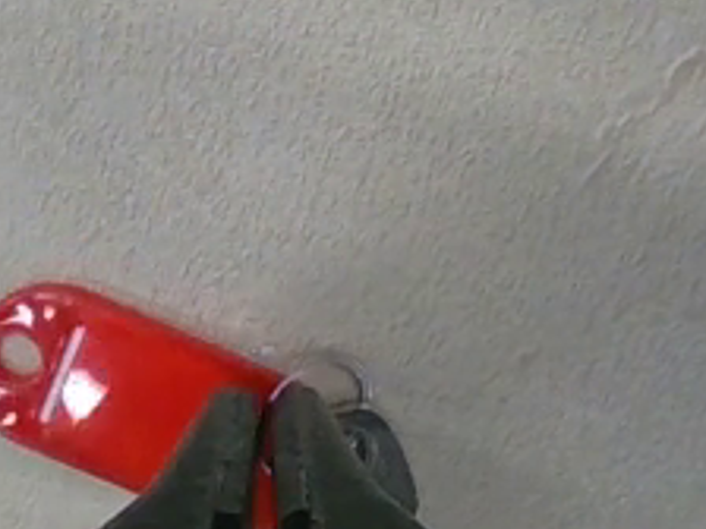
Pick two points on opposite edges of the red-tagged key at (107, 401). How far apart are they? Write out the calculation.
Physical size ≈ 2.1 cm
Edges: (79, 466), (145, 316)
Apparent size = √((145 − 79)² + (466 − 316)²) = 164 px
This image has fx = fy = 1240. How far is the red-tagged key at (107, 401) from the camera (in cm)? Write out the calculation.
Distance = focal length × physical size ÷ apparent size = 1240 × 2.1 ÷ 164 = 15.9 cm
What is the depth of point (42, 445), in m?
0.156
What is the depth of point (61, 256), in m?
0.151
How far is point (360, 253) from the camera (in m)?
0.151
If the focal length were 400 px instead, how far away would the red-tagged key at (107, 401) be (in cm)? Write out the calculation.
Distance = focal length × physical size ÷ apparent size = 400 × 2.1 ÷ 164 = 5.1 cm
